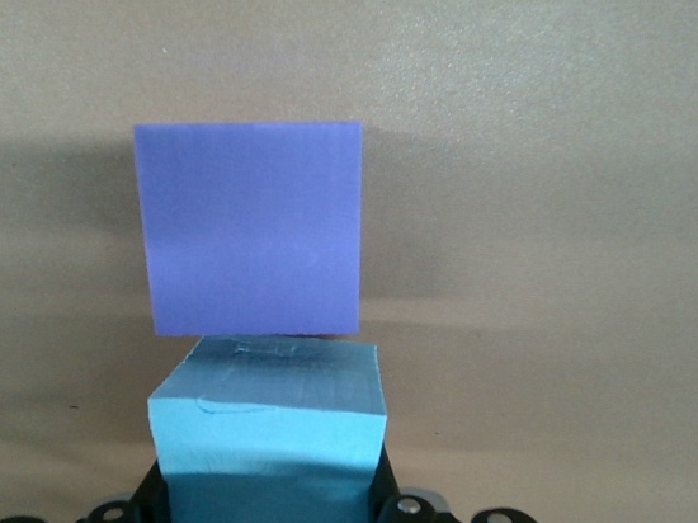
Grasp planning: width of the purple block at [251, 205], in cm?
5.6 cm
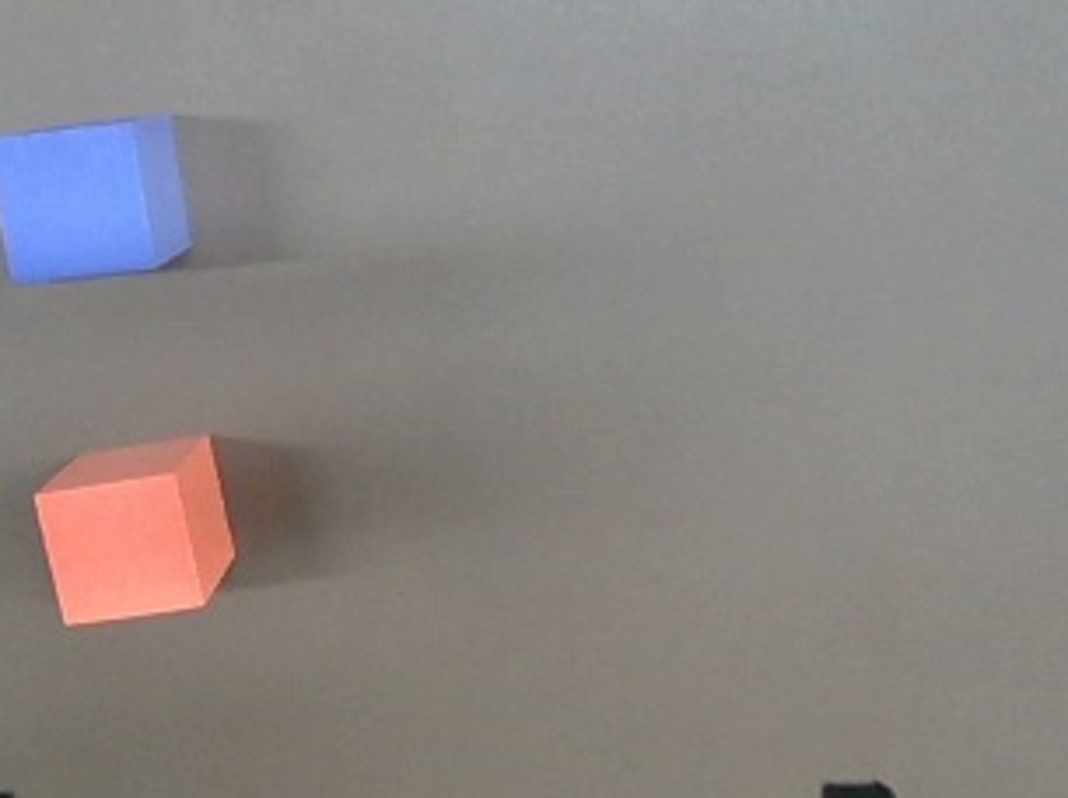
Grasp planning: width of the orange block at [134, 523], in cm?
7.7 cm
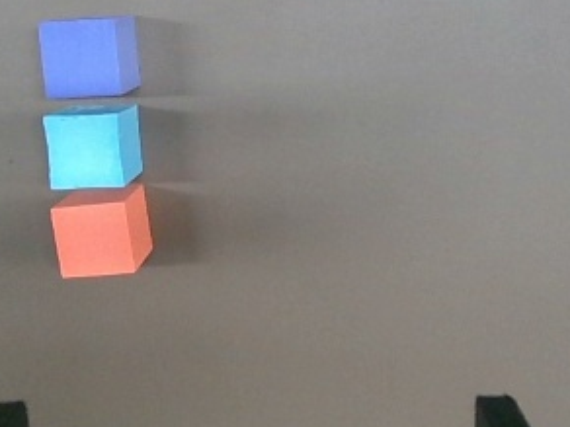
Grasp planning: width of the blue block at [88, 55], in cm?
7.5 cm
